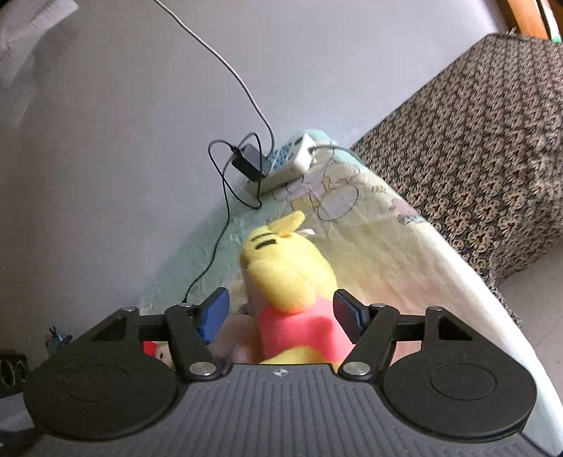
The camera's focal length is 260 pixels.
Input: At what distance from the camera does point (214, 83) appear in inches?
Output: 20.6 inches
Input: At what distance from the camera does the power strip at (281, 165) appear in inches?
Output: 18.5 inches
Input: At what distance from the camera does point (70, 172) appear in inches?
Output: 21.3 inches
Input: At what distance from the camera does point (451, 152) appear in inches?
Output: 15.8 inches
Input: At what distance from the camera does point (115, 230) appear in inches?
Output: 25.8 inches
